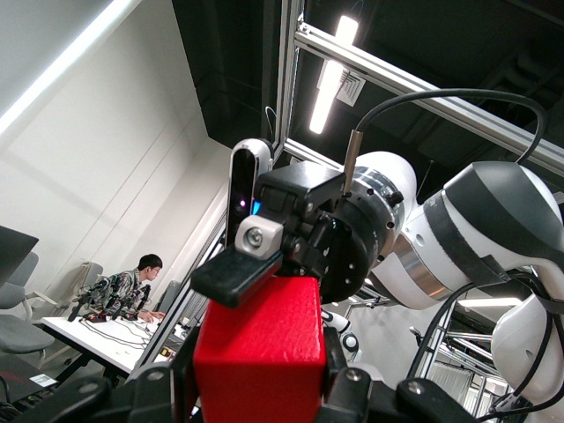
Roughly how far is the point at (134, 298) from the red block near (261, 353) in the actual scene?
Between the point at (134, 298) and the red block near (261, 353), the distance is 2.98 m.
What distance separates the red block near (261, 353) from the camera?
In camera coordinates, the red block near (261, 353) has a depth of 0.12 m.
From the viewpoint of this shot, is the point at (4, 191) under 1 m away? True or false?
false
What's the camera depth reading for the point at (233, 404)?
Relative to the camera, the point at (233, 404) sits at a depth of 0.12 m.
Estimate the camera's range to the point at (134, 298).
As far as I can tell, the point at (134, 298) is 2.76 m from the camera.
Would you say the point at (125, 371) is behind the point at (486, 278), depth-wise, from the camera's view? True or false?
true
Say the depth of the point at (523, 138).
The camera sees the point at (523, 138) at a depth of 0.77 m.
